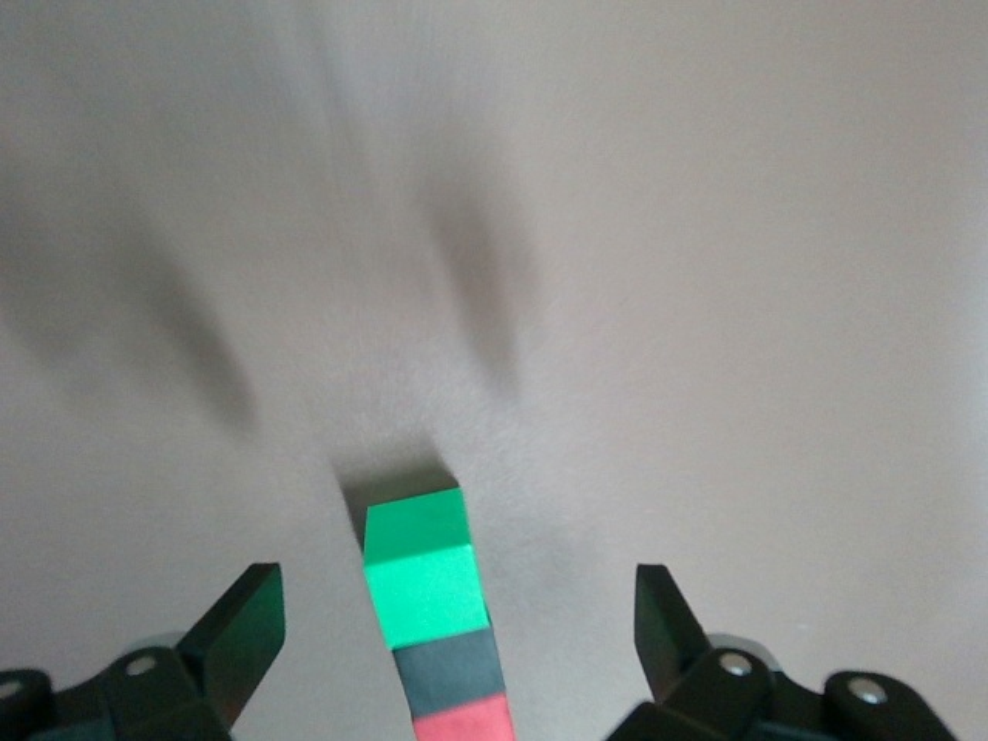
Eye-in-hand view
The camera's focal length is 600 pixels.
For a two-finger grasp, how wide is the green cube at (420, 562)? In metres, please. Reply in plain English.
A gripper closing on the green cube at (420, 562) needs an opening of about 0.033 metres.

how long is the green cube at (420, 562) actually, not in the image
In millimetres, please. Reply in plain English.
The length of the green cube at (420, 562) is about 48 millimetres.

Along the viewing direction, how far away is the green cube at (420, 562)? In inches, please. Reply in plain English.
Looking through the camera, the green cube at (420, 562) is about 7.1 inches away.

